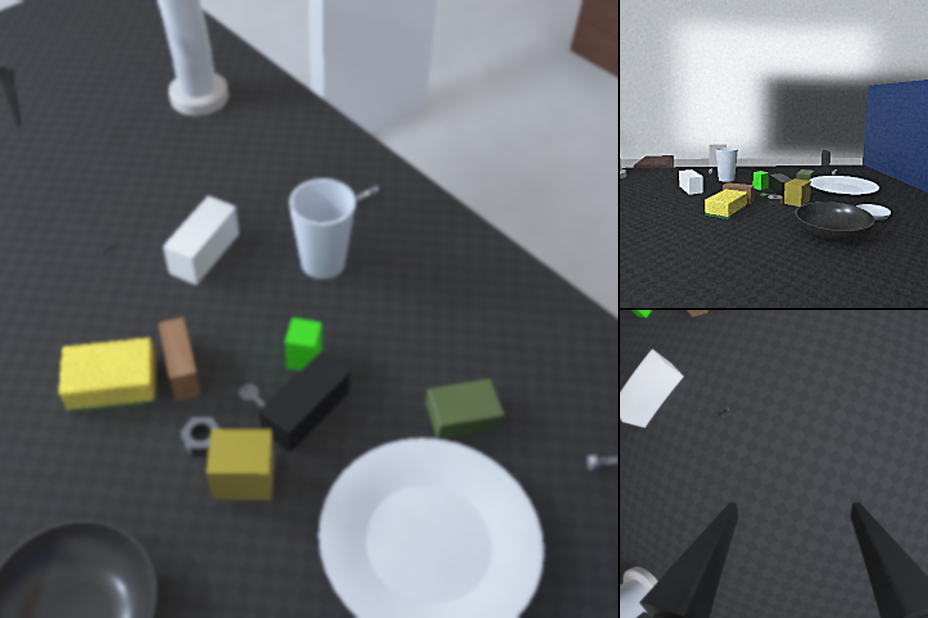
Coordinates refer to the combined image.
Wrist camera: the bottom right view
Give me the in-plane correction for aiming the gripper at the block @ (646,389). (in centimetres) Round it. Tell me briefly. Adjust 20 cm to the left and 6 cm up.
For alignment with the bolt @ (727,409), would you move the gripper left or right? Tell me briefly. Confirmed: left.
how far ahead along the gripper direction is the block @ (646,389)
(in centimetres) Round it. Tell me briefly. That'd be 16 cm.
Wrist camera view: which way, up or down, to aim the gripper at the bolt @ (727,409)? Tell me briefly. Direction: up.
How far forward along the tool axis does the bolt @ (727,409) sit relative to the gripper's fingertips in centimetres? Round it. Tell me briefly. About 18 cm along the axis.
